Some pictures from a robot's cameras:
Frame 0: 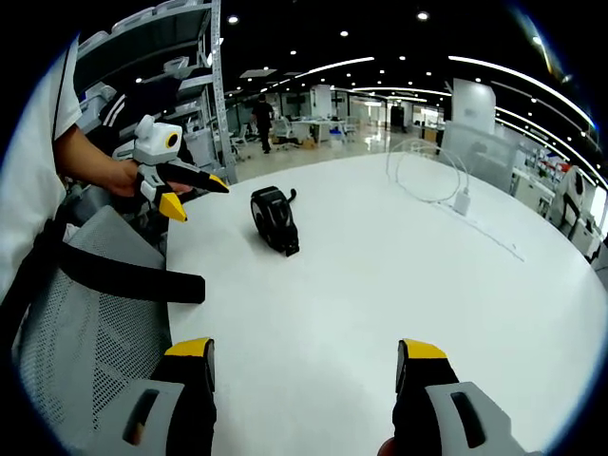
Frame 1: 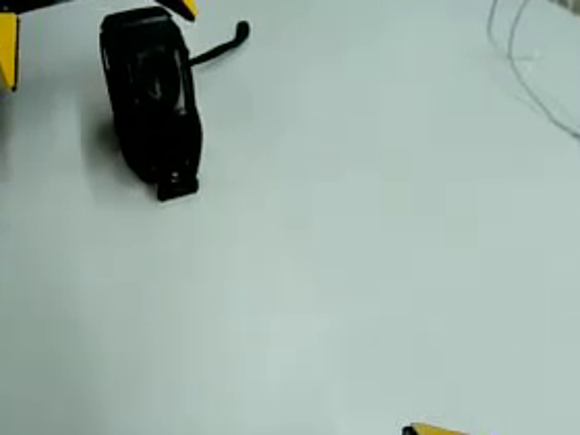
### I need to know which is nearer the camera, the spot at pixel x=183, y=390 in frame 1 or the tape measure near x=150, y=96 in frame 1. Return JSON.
{"value": "spot at pixel x=183, y=390 in frame 1"}

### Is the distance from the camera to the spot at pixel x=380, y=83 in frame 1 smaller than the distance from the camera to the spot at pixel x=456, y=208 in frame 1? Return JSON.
{"value": false}

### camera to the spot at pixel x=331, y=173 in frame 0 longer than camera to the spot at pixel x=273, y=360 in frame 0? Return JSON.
{"value": true}

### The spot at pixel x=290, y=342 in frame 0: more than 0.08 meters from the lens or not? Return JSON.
{"value": true}

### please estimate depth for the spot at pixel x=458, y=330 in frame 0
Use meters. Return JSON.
{"value_m": 0.169}

